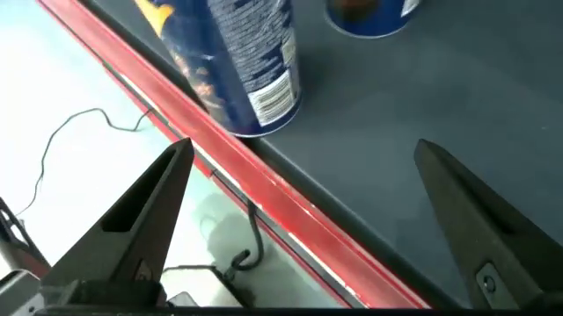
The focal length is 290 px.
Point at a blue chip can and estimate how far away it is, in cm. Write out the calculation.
Location: (366, 18)
Opposite edges: (328, 19), (409, 19)
Apparent span = 409 - 328 = 81 px
Physical span ≈ 5.6 cm
Distance from the camera = focal length × physical span / apparent span = 290 × 5.6 / 81 = 20.0 cm
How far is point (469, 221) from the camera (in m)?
0.086
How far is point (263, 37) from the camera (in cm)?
11.8
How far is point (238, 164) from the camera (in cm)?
19.7
